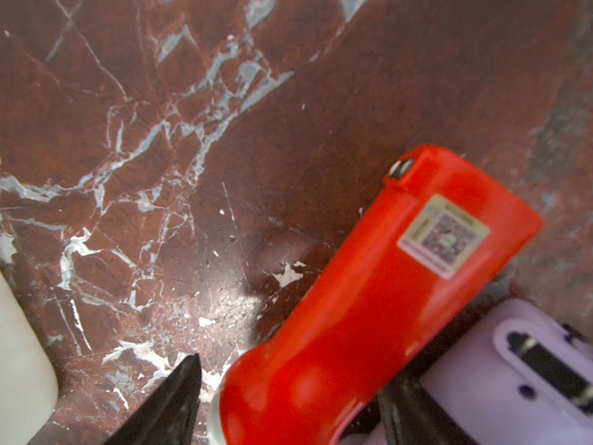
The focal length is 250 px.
**Question:** The lavender flashlight located at (536, 378) is how far from the camera (inches)? Round it. Just the number.
**Answer:** 3

**Question:** How far off is the spot at (69, 249) from the red flashlight located at (382, 288) (inches)? Round it. Just the number.
**Answer:** 6

**Question:** The spot at (12, 76): less than 8.4 inches from camera? Return a boolean.
**Answer:** true

**Question:** How far away does the spot at (519, 121) sit from the point where this was shot (inches)? Round it. Just the number.
**Answer:** 3

**Question:** Which has the lower depth value, the spot at (69, 249) or the red flashlight located at (382, 288)?
**Answer:** red flashlight located at (382, 288)

